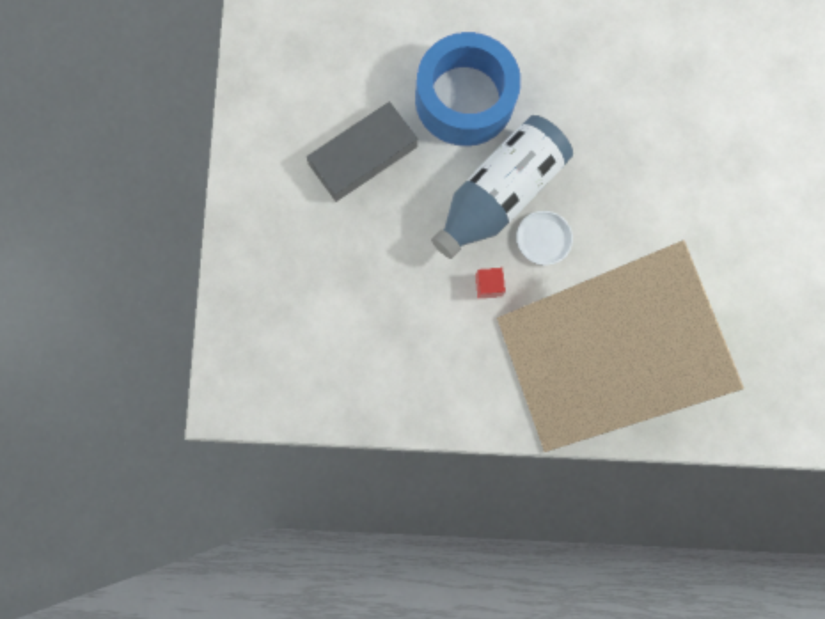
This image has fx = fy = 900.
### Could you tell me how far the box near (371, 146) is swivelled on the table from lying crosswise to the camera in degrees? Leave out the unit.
36

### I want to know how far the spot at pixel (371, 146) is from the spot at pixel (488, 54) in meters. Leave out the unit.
0.16

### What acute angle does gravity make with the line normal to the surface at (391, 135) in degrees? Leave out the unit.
0

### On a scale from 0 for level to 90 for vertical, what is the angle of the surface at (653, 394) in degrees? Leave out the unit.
35

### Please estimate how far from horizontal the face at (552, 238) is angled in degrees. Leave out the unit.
0

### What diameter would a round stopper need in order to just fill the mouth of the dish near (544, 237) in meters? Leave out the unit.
0.06

